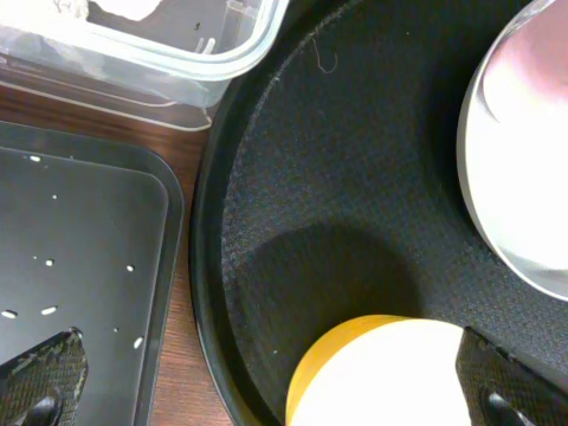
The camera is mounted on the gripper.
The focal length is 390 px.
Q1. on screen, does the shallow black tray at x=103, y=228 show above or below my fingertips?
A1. Above.

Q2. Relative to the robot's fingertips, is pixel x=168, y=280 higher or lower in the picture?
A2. Higher.

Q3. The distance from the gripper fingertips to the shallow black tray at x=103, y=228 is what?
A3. 13.2 cm.

